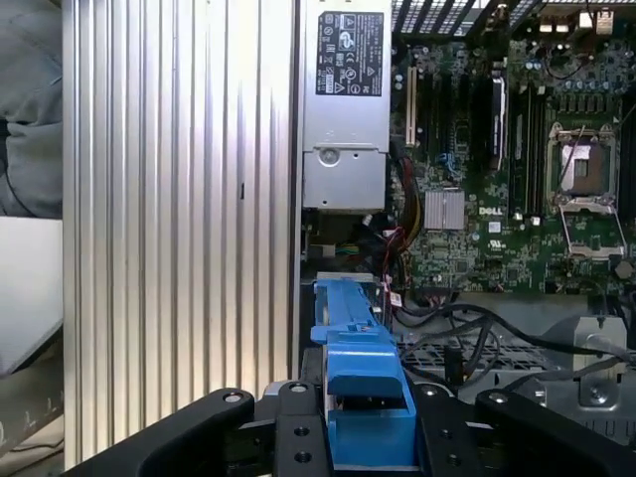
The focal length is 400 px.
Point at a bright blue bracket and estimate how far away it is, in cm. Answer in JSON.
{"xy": [376, 437], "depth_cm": 9.3}
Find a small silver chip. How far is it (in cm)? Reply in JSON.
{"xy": [444, 206], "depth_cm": 44.5}
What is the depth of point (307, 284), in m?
0.32
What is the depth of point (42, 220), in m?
0.55
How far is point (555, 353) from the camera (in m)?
0.40
